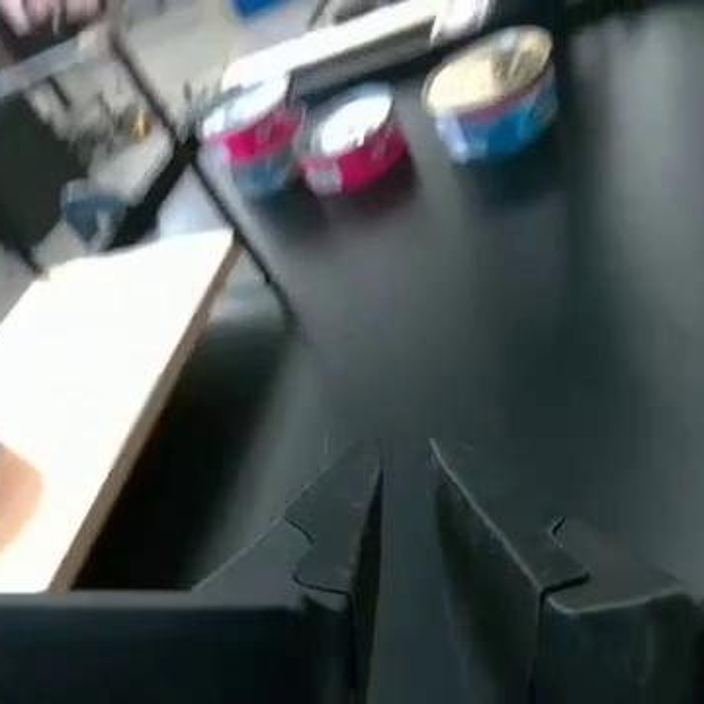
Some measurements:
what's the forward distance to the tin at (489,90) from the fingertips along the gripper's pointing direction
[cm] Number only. 35.5
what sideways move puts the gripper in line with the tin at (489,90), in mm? right: 79
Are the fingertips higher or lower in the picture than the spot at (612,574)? higher
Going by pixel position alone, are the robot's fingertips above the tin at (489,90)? no
